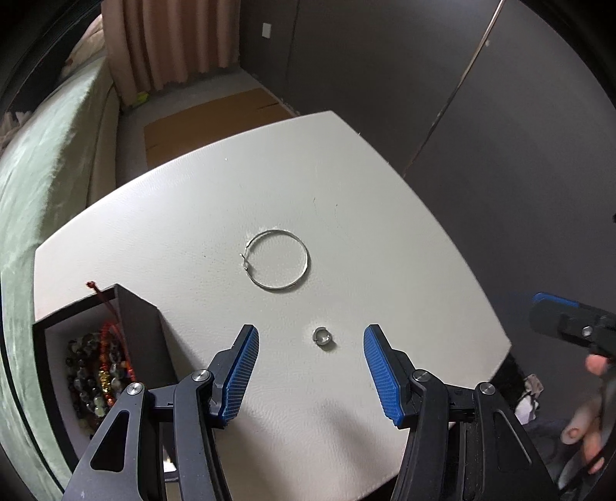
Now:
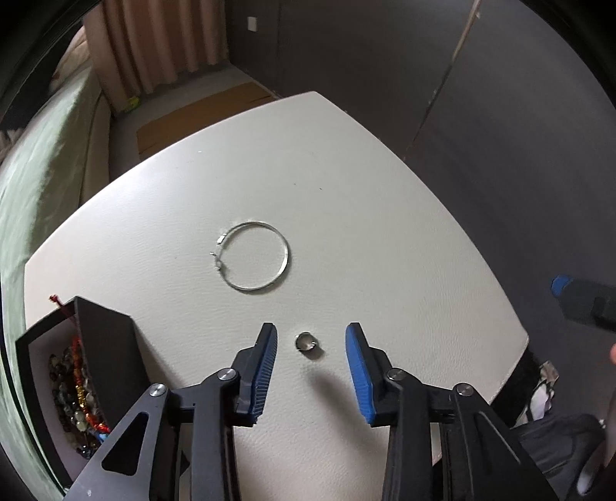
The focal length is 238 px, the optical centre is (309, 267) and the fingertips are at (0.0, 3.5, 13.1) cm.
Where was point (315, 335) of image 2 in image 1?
[330, 330]
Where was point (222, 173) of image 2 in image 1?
[247, 183]
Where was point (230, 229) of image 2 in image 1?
[256, 234]
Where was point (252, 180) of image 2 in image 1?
[276, 192]
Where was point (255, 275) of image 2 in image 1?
[279, 276]
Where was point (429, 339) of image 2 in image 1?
[427, 339]
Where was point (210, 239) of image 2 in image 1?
[235, 242]
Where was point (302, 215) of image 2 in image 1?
[321, 227]
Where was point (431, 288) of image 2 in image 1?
[430, 297]
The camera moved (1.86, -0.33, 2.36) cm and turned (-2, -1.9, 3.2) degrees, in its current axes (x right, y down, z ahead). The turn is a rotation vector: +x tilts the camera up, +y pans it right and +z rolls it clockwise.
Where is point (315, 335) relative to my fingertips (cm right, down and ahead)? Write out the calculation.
In image 1: (330, 330)
Lens distortion: small
Corrected for the turn = (330, 330) rotated by (2, 1.9, -3.2) degrees = (341, 320)
Parallax in x = 341 - 315 = 26 px
Pixels from centre = 341 - 309 = 32 px
Depth = (focal length * move right - pixels from centre * move ahead) / parallax = (238 * 1.86 - 32 * 2.36) / 26 = (442.68 - 75.52) / 26 = 367.16 / 26 = 14.1 cm
Right of the camera = (x - centre x) * depth / focal length = (315 - 309) * 14.1 / 238 = 0.4 cm
Down from the camera = (y - centre y) * depth / focal length = (335 - 267) * 14.1 / 238 = 4.0 cm
From the fingertips = (right, down, depth) - fingertips = (0.4, 4.0, 14.1) - (0.0, 3.5, 13.1) = (0.4, 0.5, 1.0) cm
Between the fingers? maybe
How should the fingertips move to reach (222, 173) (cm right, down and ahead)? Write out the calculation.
In image 1: (247, 183)
Lens distortion: too large to triangulate
Estimated depth ~ 17.9 cm
Right of the camera ~ -7.3 cm
Down from the camera ~ -7.9 cm
From the fingertips = (right, down, depth) - fingertips = (-7.3, -7.9, 17.9) - (0.0, 3.5, 13.1) = (-7.3, -11.4, 4.8) cm
Between the fingers? no
